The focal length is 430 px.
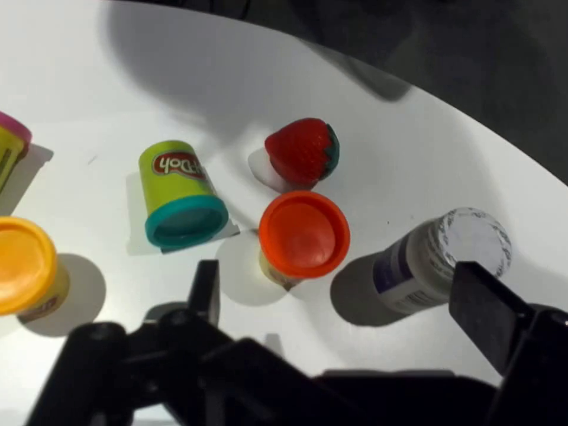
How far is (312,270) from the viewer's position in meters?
0.234

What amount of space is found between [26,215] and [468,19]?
1.641 meters

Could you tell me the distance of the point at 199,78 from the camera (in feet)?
1.081

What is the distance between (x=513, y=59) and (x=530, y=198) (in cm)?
139.3

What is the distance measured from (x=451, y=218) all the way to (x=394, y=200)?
0.094m

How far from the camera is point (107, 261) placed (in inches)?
10.55

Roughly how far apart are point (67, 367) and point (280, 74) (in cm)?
29.3

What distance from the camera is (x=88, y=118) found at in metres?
0.301

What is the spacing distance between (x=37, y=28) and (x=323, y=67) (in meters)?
0.223

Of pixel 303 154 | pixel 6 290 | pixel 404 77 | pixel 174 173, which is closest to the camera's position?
pixel 6 290

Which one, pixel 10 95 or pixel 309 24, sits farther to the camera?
pixel 309 24

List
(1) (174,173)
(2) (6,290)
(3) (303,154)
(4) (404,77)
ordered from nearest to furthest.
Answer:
(2) (6,290), (1) (174,173), (3) (303,154), (4) (404,77)

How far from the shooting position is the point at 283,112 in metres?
0.331

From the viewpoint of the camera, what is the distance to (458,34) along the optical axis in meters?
1.501

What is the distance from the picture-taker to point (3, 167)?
0.828ft

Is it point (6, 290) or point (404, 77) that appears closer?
point (6, 290)

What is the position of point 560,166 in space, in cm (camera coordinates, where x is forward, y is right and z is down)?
(136.2, 82.6, -13.9)

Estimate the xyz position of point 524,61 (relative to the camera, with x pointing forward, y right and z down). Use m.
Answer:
(1.512, 0.802, -0.507)

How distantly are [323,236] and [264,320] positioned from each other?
2.75 inches

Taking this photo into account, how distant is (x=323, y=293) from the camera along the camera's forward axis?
0.285 meters

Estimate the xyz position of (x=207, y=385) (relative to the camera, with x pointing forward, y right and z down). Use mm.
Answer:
(94, -17, 38)

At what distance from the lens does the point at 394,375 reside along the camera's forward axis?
0.901 feet

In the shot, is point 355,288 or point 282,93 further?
point 282,93
